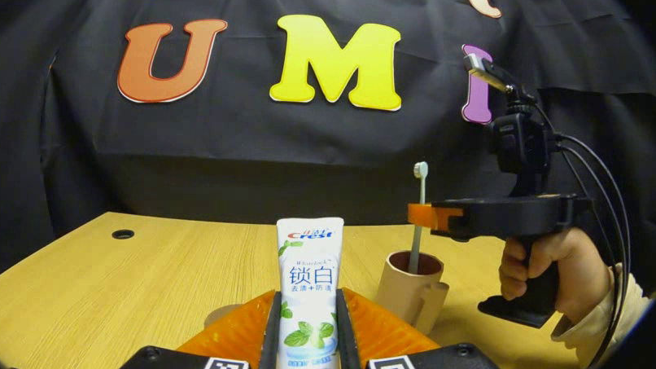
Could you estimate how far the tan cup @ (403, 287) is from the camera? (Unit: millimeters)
255 mm.
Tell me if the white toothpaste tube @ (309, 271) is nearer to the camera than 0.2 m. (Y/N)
Y.
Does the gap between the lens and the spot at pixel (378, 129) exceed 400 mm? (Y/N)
Y.
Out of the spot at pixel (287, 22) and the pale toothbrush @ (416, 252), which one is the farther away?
The spot at pixel (287, 22).
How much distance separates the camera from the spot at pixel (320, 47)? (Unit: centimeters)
57.6 cm.
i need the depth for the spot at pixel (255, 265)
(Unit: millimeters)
416 mm.
